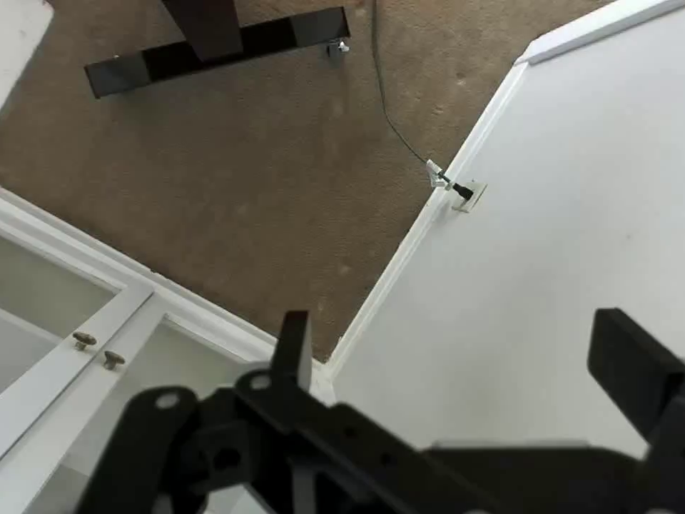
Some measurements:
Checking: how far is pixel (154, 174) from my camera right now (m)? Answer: 1.57 m.
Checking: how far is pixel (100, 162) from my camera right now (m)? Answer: 1.55 m.
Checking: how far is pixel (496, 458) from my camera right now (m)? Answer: 0.09 m.
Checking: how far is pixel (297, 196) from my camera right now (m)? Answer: 1.65 m.
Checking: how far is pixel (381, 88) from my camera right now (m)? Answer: 1.63 m.
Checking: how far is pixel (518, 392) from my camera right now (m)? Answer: 0.77 m.
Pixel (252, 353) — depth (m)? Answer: 1.54 m.
